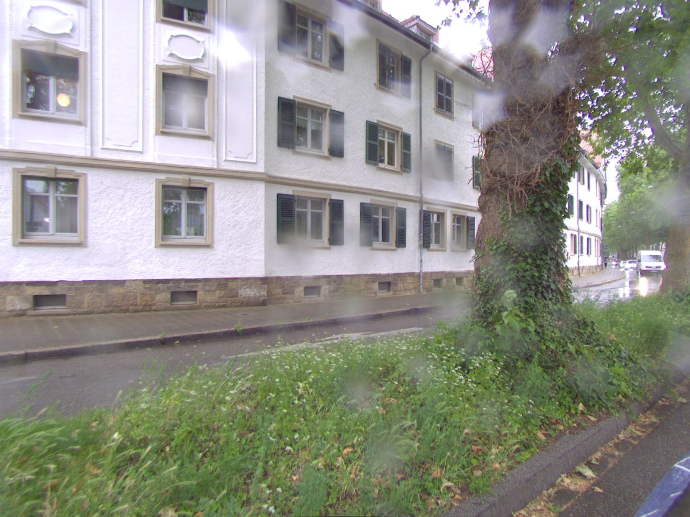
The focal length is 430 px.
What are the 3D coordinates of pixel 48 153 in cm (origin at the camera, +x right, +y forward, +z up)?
(-729, 1048, 249)

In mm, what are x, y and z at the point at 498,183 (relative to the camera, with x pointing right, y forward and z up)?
(1738, 4845, 819)

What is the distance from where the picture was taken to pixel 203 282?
12017mm

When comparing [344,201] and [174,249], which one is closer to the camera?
[174,249]

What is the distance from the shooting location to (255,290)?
12.6 m

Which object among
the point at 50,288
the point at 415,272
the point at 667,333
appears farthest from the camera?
the point at 415,272

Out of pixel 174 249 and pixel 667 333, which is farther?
pixel 174 249

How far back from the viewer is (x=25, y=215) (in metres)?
10.6

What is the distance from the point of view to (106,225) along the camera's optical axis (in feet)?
36.5

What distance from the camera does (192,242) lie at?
11886 mm

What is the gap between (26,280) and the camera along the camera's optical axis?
34.1ft

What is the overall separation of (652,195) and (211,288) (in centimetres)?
4997

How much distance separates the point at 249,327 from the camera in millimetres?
9395

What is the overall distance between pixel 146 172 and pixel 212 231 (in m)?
2.25

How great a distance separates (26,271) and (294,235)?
7014 millimetres

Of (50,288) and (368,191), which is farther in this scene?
(368,191)

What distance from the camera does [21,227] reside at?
10.4 m

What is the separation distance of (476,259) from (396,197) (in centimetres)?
1180

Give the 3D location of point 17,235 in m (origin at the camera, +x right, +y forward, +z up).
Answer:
(-7.90, 10.33, 0.53)

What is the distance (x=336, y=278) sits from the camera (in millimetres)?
14634

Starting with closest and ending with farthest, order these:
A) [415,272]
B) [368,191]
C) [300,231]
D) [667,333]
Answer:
1. [667,333]
2. [300,231]
3. [368,191]
4. [415,272]

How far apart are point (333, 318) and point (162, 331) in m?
4.14

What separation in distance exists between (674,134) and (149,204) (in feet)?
47.1
